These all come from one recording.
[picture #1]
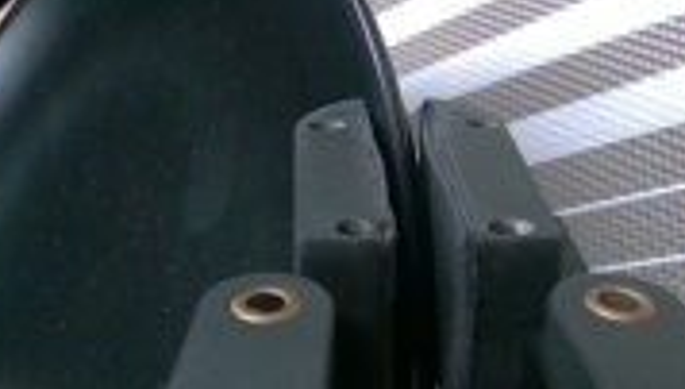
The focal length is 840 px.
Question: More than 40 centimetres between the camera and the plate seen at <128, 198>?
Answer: no

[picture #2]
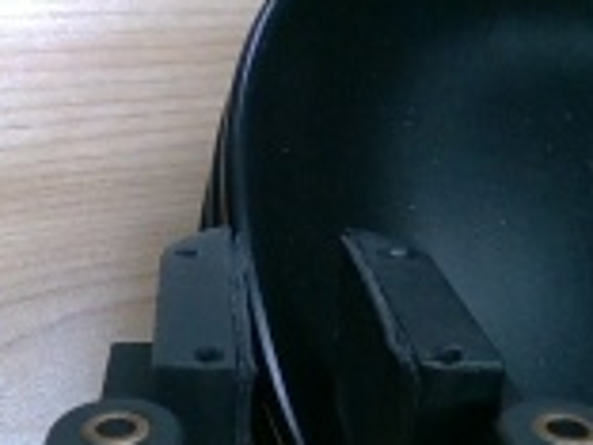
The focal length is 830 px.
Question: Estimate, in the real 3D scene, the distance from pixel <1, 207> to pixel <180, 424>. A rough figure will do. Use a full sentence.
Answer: A straight line from pixel <1, 207> to pixel <180, 424> would be 10 centimetres long.

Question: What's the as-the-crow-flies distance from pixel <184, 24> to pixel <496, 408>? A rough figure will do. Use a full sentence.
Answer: From pixel <184, 24> to pixel <496, 408> it is 15 centimetres.

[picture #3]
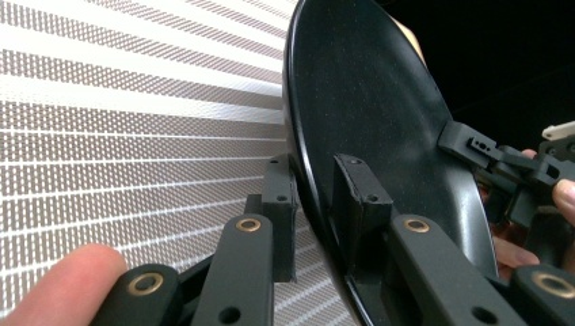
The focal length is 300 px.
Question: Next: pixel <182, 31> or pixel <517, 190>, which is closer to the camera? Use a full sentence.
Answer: Of pixel <182, 31> and pixel <517, 190>, the lower depth value goes to pixel <182, 31>.

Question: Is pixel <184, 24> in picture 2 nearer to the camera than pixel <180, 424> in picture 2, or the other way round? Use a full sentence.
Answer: In the depth comparison of pixel <180, 424> in picture 2 and pixel <184, 24> in picture 2, the closer one is pixel <180, 424> in picture 2.

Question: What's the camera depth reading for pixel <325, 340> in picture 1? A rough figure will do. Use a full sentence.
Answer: Looking through the camera, pixel <325, 340> in picture 1 is about 7 centimetres away.

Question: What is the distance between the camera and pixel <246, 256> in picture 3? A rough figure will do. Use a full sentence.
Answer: The range from the camera to pixel <246, 256> in picture 3 is 6 centimetres.

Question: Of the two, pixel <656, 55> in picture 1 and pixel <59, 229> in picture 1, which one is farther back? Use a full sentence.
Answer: Out of pixel <656, 55> in picture 1 and pixel <59, 229> in picture 1, the one further from the camera is pixel <59, 229> in picture 1.

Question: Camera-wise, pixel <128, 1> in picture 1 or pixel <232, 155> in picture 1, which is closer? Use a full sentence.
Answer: For pixel <128, 1> in picture 1 versus pixel <232, 155> in picture 1, closer to the camera is pixel <232, 155> in picture 1.

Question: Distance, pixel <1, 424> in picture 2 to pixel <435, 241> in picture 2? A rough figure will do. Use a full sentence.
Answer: The distance of pixel <1, 424> in picture 2 from pixel <435, 241> in picture 2 is about 9 centimetres.

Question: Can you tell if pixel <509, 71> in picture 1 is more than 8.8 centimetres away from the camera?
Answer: yes

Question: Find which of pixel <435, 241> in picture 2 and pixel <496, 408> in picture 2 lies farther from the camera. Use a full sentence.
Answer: Comparing how far pixel <435, 241> in picture 2 and pixel <496, 408> in picture 2 are from the camera, the farther is pixel <435, 241> in picture 2.

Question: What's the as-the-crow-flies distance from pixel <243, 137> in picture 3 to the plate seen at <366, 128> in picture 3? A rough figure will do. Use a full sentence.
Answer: Pixel <243, 137> in picture 3 and the plate seen at <366, 128> in picture 3 sit about 8 centimetres from each other.

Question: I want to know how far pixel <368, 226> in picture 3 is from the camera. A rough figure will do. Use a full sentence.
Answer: The distance from the camera to pixel <368, 226> in picture 3 is 8 centimetres.

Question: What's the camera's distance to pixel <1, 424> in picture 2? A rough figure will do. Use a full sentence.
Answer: The photo places pixel <1, 424> in picture 2 at a depth of 13 centimetres.

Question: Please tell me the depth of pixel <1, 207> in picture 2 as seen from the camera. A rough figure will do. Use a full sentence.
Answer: The photo places pixel <1, 207> in picture 2 at a depth of 16 centimetres.

